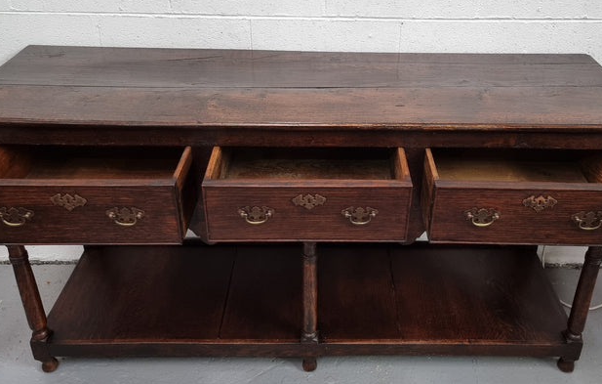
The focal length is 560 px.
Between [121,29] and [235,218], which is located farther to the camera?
[121,29]

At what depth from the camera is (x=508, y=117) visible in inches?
51.3

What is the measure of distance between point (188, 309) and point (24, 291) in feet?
1.46

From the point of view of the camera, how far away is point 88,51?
66.4 inches

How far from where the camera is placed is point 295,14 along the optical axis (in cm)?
168

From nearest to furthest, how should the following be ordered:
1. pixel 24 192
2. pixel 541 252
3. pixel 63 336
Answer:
pixel 24 192, pixel 63 336, pixel 541 252

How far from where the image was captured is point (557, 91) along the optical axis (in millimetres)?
1446

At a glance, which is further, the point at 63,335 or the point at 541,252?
the point at 541,252

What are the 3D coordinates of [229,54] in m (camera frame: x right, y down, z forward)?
(-0.21, -0.41, 1.68)

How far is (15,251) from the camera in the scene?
56.0 inches

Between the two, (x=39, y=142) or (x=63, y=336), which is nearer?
(x=39, y=142)

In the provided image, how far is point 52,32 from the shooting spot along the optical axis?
5.62 feet

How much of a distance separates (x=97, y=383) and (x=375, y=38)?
1.28 meters

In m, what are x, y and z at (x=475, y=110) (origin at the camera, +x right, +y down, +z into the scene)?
(0.42, -0.19, 1.34)

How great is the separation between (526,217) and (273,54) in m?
0.87

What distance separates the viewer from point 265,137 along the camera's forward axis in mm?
1312

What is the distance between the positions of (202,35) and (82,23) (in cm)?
36

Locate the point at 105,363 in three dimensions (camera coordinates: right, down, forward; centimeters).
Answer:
(-56, 50, 165)

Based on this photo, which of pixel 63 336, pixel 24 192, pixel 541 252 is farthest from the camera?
pixel 541 252

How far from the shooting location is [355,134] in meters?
1.31

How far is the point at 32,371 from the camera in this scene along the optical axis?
1635 mm

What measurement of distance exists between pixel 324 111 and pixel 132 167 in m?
0.56

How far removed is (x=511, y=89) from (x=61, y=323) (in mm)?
1413
